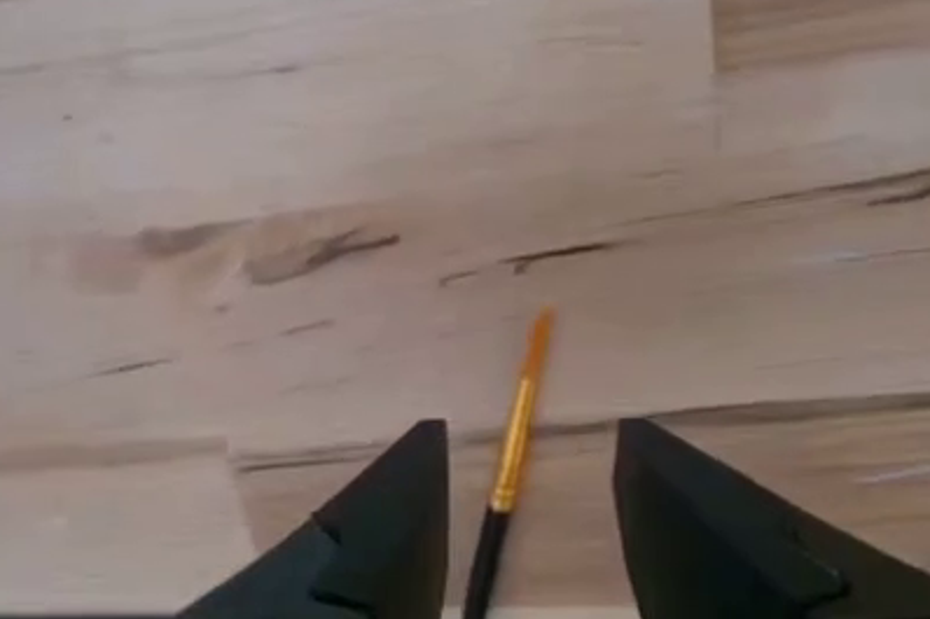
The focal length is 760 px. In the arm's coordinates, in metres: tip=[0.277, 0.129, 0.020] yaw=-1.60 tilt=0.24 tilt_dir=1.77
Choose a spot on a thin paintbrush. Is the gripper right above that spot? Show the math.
Thin paintbrush: at (517, 437)
Where the gripper would land: (566, 360)
Error right in the image ≈ -0.008 m
Error up in the image ≈ -0.017 m
Image right, in the arm's axes = (cos(yaw), sin(yaw)) = (cos(-1.60), sin(-1.60)) = (-0.029, -1.000)
Image up, in the arm's axes = (-sin(yaw), cos(yaw)) = (1.000, -0.029)
Move = error right · image right + error up · image up = -0.008 · (-0.029, -1.000) + (-0.017) · (1.000, -0.029) = (-0.017, 0.008) m
Target = tip + move = (0.277, 0.129) + (-0.017, 0.008) = (0.260, 0.137) m
Distance to move = √((-0.017)² + 0.008²) = 0.019 m
Lined up (within 0.02 m)? 0.019 < 0.02, so yes
